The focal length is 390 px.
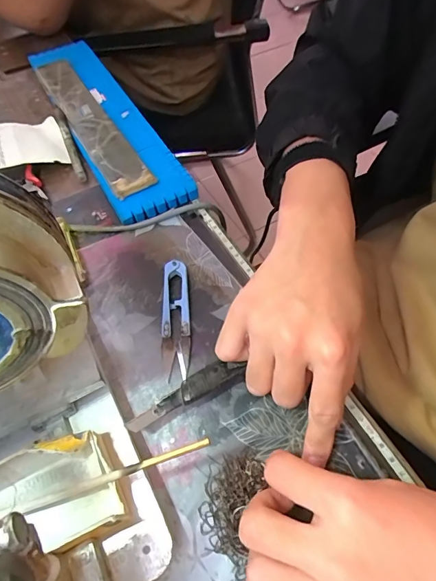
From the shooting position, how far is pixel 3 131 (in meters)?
0.423

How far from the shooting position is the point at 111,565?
8.46 inches

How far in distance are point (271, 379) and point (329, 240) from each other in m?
0.099

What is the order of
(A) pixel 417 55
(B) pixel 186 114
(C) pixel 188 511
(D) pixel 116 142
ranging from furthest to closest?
(B) pixel 186 114
(D) pixel 116 142
(A) pixel 417 55
(C) pixel 188 511

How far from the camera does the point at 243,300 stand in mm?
260

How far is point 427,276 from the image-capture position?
1.161 feet

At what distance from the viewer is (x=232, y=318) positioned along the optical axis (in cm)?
26.1

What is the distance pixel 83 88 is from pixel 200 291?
31.4cm

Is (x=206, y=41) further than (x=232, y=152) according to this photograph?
No

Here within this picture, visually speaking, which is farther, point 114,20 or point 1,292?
point 114,20

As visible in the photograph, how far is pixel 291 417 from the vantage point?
0.891 feet

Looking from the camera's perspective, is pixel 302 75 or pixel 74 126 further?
pixel 74 126

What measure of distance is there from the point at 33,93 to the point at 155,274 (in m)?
0.330

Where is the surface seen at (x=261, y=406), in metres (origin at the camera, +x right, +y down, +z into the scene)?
(0.031, 0.083, 0.278)

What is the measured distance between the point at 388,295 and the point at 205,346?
0.229 m

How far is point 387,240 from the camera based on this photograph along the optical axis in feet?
1.472

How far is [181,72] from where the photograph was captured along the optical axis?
0.726 metres

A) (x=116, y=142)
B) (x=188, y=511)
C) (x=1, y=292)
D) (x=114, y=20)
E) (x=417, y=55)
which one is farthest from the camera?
(x=114, y=20)

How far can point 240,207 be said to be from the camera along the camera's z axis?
1186 millimetres

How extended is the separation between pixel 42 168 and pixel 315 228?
304 mm

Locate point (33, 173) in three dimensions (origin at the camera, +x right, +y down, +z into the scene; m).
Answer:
(-0.187, -0.118, 0.402)

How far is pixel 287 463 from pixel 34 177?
0.358 metres

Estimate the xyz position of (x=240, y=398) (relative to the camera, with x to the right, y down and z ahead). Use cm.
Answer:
(1.6, 7.8, 28.2)
